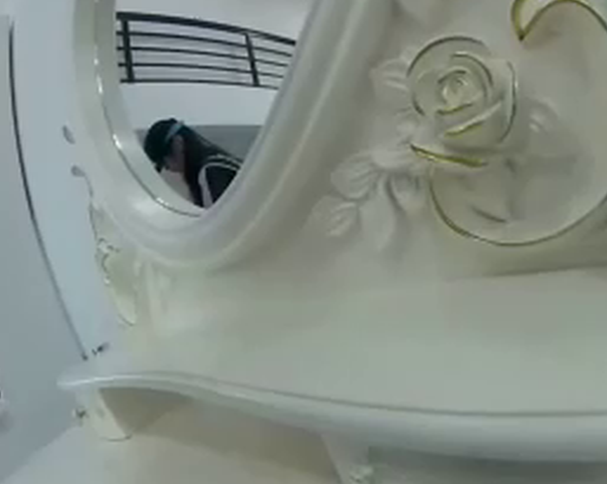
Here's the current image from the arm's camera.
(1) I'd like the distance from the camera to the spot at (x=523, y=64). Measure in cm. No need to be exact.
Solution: Measured from the camera, the spot at (x=523, y=64) is 16cm away.
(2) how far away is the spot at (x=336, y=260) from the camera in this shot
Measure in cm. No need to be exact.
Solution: The range from the camera to the spot at (x=336, y=260) is 27cm.
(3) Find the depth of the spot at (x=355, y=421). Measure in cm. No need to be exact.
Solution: The spot at (x=355, y=421) appears at a camera distance of 9cm.
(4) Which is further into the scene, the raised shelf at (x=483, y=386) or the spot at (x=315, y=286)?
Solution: Comparing the raised shelf at (x=483, y=386) with the spot at (x=315, y=286), the object at greater depth is the spot at (x=315, y=286).
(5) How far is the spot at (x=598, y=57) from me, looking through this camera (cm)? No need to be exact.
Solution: The z-distance from the camera to the spot at (x=598, y=57) is 13cm.
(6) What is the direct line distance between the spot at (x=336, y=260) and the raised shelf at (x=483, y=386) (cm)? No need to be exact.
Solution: A string stretched from the spot at (x=336, y=260) to the raised shelf at (x=483, y=386) would measure 19cm.
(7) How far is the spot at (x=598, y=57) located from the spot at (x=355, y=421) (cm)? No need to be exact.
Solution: A straight line from the spot at (x=598, y=57) to the spot at (x=355, y=421) would be 19cm long.
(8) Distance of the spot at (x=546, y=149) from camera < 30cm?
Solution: yes
